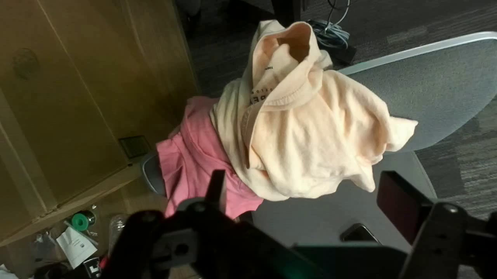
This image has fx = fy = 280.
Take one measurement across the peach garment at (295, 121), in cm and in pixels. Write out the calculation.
Physical size ≈ 21.1 cm
Edge pixels: (243, 74), (372, 190)
Size in the image = √((372 − 243)² + (190 − 74)²) = 173 px
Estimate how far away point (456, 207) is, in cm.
11.7
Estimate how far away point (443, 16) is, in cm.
121.9
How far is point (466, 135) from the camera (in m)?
1.253
